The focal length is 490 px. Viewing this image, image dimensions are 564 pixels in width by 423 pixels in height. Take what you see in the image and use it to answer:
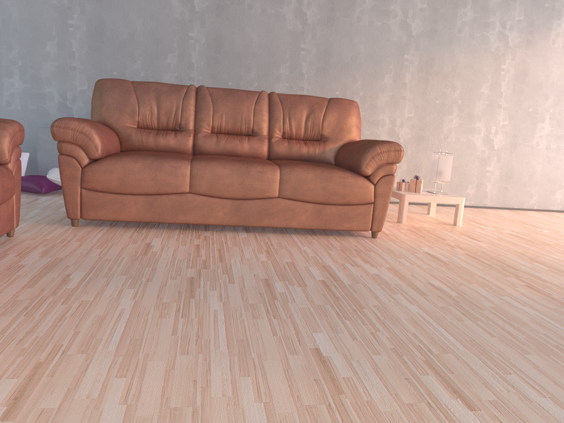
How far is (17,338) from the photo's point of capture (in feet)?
4.84

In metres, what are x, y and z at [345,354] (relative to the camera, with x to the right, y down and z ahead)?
(0.20, 0.45, 1.53)

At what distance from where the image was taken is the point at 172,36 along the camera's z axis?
448 centimetres

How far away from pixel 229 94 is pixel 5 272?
2.17 metres

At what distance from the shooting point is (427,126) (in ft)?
16.4

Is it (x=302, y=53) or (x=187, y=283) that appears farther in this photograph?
(x=302, y=53)

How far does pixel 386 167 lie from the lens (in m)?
3.19

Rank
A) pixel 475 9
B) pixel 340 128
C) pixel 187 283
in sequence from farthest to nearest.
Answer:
pixel 475 9 > pixel 340 128 > pixel 187 283

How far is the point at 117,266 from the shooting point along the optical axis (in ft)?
7.41

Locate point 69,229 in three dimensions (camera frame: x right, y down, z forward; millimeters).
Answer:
(-1266, 106, 2904)

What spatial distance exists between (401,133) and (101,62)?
9.73 ft

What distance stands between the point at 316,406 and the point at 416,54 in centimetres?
435

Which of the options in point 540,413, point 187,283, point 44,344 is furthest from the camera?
point 187,283

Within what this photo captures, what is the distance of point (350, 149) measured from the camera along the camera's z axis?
3530mm

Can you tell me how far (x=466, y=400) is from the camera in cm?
131

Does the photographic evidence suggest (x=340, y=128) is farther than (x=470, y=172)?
No

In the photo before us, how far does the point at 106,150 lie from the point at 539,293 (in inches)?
100.0

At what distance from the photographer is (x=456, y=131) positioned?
506 cm

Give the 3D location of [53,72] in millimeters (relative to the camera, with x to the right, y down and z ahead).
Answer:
(-2049, -1243, 4384)

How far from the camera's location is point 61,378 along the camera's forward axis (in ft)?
4.18

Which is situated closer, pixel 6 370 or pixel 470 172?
pixel 6 370

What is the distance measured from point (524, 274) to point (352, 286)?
108 centimetres

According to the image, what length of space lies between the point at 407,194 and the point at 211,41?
2288mm
